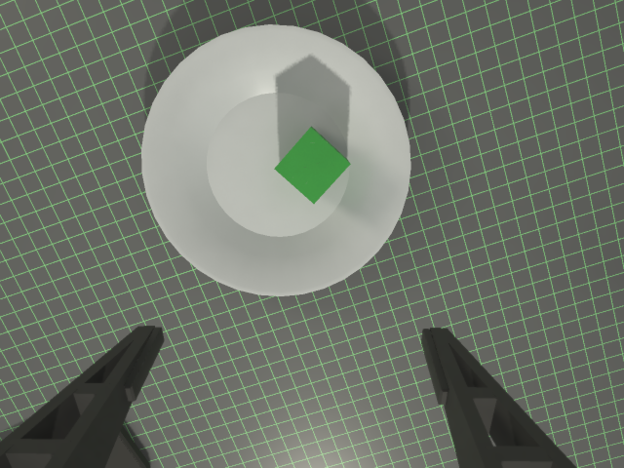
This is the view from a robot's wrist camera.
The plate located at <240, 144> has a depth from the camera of 273 mm.
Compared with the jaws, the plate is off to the left.
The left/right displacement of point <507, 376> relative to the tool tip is 134 mm right.
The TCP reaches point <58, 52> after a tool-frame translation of 147 mm left, 49 mm up and 189 mm forward.
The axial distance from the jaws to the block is 142 mm.
